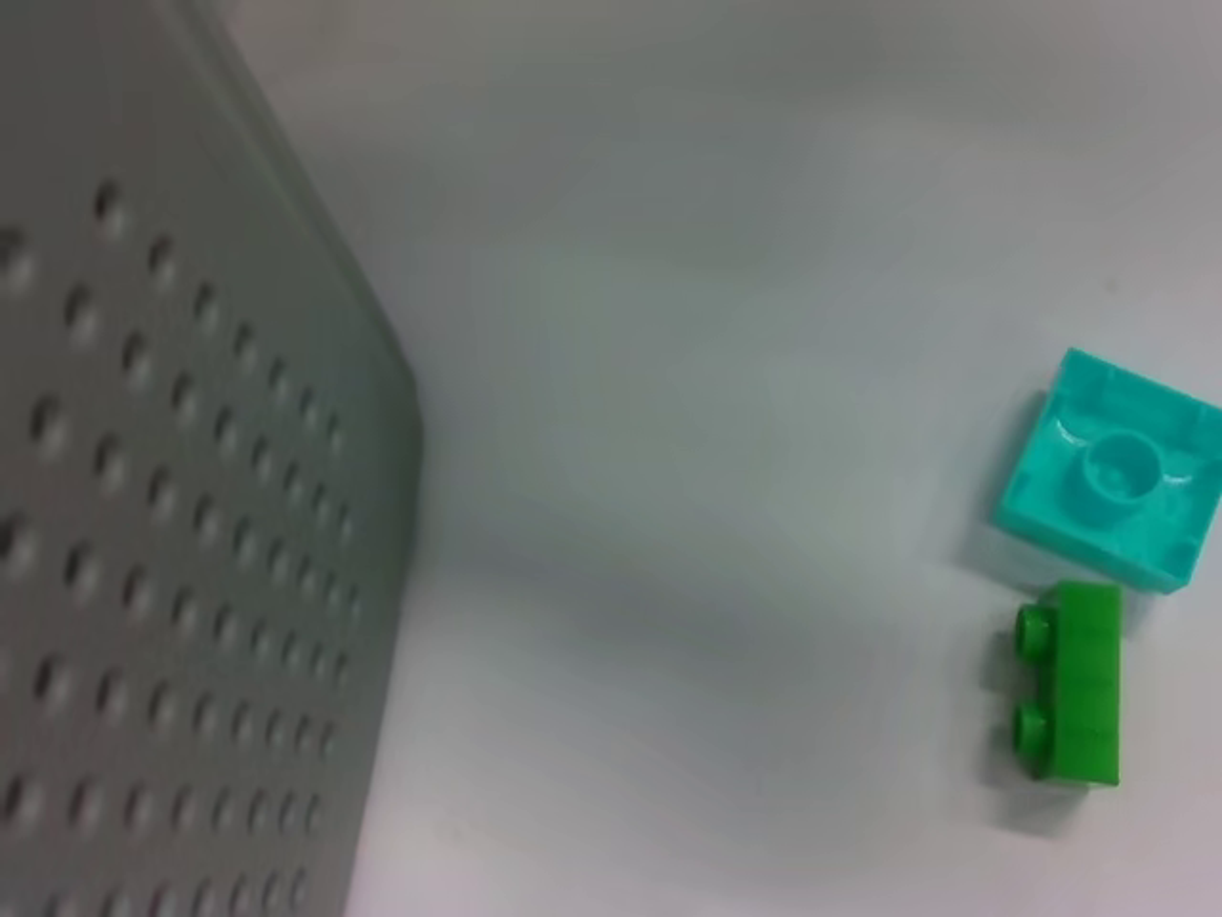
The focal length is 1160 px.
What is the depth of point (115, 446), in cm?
10.9
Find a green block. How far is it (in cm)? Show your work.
Pixel: (1066, 682)
Opposite edges: (1065, 786), (1068, 583)
Apparent size = sqrt((1068 - 1065)**2 + (786 - 583)**2) = 203 px
True size ~ 3.2 cm
Distance from the camera = focal length * true size / apparent size = 1160 * 3.2 / 203 = 18.3 cm
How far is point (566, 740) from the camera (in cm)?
20.4
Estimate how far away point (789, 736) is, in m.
0.201
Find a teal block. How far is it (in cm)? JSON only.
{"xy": [1112, 472], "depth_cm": 19.9}
